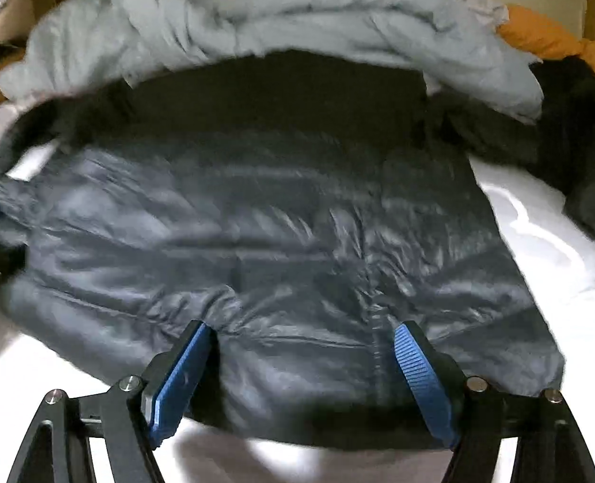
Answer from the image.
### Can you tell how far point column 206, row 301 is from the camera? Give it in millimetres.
approximately 146 millimetres

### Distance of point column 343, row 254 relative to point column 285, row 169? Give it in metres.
approximately 0.091 metres

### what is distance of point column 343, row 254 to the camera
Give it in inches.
approximately 6.7 inches

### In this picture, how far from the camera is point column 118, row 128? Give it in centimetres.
approximately 34.2 centimetres

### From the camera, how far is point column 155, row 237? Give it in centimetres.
approximately 18.0 centimetres

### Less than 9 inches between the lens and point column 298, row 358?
yes

